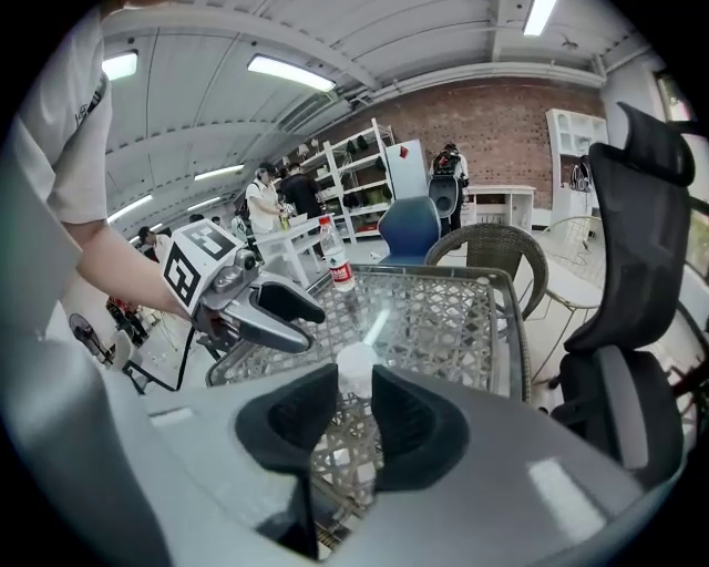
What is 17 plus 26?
It's 43.
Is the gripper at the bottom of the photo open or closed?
The gripper is partly open, with a gap between its two dark fingers.
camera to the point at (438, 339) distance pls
29.3 centimetres
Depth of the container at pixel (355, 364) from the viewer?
19.7 centimetres
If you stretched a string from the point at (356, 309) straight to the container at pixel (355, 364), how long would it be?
24.7 centimetres
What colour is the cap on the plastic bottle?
The bottle's cap is red.
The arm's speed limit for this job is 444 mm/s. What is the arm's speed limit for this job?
The arm's speed limit is 444 mm/s.
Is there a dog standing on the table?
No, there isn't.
